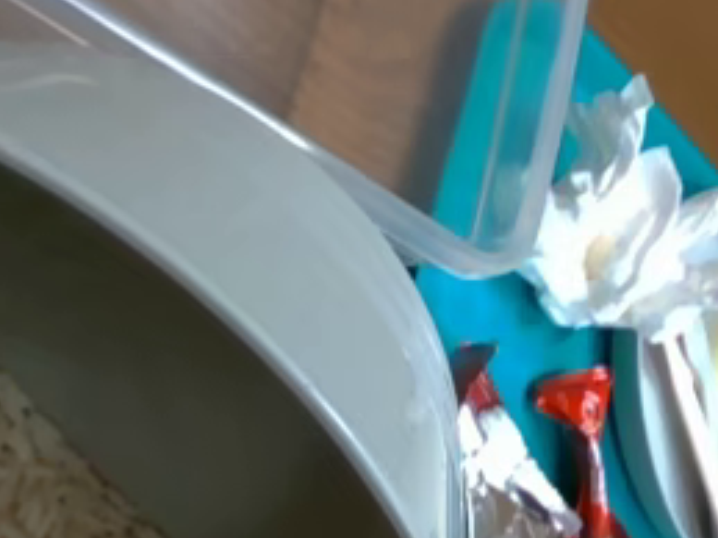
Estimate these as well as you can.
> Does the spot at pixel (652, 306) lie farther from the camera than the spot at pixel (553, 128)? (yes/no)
yes
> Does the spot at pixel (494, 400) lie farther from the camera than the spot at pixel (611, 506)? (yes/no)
no
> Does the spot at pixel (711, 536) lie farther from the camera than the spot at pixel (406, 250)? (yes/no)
yes
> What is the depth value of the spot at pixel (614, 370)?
About 37.8 centimeters.
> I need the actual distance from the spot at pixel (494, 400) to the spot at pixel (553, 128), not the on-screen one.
The distance is about 12.6 centimeters.
